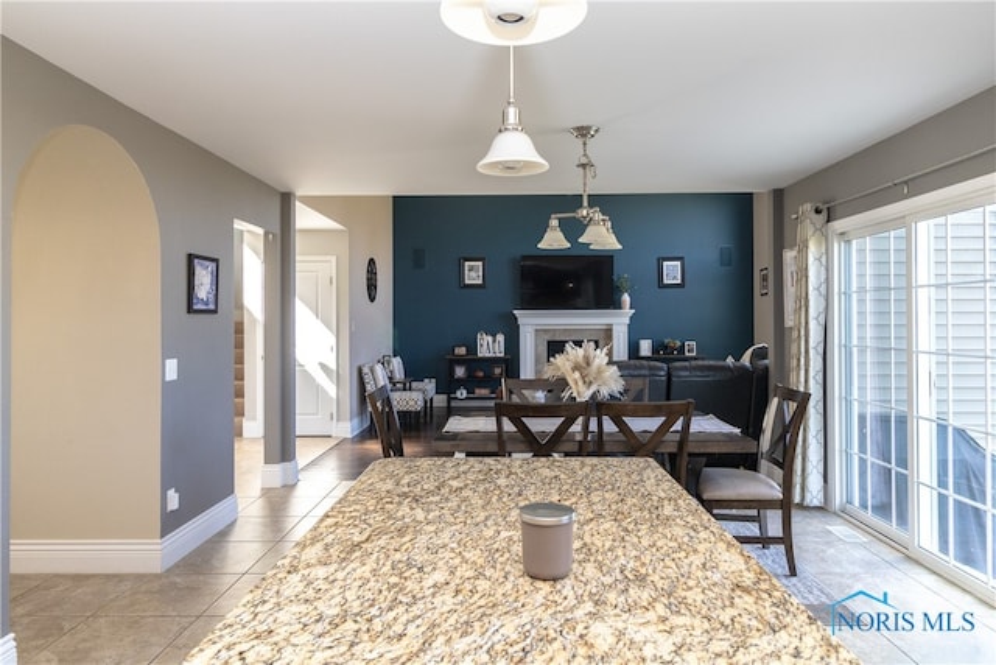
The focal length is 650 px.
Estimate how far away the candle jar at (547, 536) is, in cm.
98.6
